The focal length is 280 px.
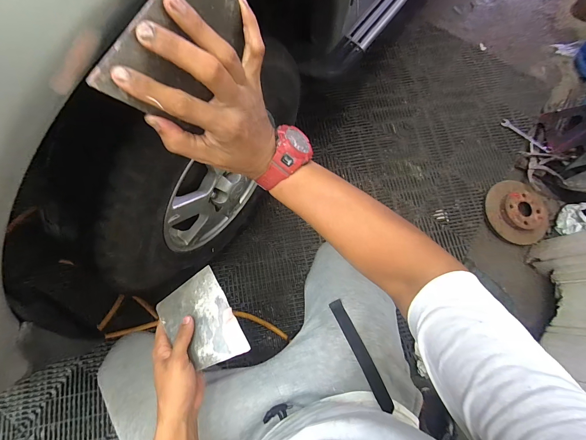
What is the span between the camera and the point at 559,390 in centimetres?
20.6

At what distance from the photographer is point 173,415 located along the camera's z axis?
1.224 feet

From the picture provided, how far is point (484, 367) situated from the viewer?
23.1 centimetres

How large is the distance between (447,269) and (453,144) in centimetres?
94.7

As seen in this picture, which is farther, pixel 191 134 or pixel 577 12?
pixel 577 12

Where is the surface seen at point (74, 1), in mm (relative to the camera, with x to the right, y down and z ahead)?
(-139, -140, 182)

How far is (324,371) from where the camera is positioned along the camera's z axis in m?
0.52

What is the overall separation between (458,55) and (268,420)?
1432 millimetres

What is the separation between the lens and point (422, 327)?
282 millimetres

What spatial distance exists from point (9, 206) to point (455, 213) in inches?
43.48

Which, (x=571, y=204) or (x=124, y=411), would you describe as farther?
(x=571, y=204)

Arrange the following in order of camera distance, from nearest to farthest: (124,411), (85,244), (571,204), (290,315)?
(85,244)
(124,411)
(290,315)
(571,204)

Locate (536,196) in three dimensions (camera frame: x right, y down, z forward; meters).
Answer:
(0.848, -0.081, 0.993)

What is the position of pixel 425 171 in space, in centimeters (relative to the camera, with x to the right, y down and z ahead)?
(48.2, -17.7, 103.7)

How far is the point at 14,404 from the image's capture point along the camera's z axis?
2.569ft

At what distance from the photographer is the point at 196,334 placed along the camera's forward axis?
43.6cm

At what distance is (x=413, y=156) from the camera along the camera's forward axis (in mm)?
1051

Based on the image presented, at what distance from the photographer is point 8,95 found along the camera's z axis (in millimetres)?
181

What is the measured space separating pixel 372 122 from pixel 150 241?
90.8cm

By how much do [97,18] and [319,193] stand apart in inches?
9.57

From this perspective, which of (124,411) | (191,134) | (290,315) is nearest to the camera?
(191,134)

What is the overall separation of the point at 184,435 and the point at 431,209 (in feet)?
3.09

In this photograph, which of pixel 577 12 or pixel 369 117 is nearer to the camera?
pixel 369 117
